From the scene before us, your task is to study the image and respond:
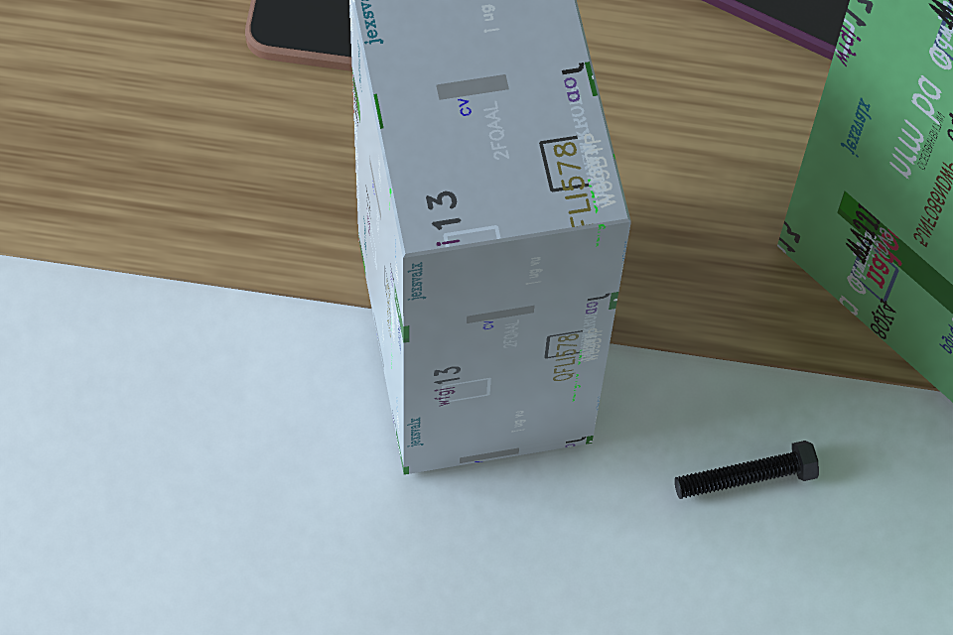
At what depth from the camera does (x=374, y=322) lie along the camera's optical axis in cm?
86.2

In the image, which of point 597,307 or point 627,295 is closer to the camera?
point 597,307

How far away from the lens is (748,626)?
822mm

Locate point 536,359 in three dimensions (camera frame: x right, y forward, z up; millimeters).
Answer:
(19, 773, -13)

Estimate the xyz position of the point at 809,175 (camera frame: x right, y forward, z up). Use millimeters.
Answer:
(112, 827, 48)

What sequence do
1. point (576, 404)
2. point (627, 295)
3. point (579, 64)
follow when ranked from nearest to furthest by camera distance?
point (579, 64), point (576, 404), point (627, 295)

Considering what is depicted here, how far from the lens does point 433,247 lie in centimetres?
69.2

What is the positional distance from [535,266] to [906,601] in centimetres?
20.3

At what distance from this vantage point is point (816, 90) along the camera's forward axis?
2.983ft

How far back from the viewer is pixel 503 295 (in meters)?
0.726

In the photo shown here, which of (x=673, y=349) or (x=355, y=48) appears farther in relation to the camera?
(x=673, y=349)

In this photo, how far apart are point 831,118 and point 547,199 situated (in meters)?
0.134

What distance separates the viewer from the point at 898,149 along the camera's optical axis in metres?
0.771

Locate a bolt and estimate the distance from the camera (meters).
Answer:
(752, 471), 0.835 meters

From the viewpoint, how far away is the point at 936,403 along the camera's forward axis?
859 millimetres

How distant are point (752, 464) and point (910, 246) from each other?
9.3 centimetres

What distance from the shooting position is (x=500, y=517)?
32.92 inches

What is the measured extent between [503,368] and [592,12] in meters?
0.200
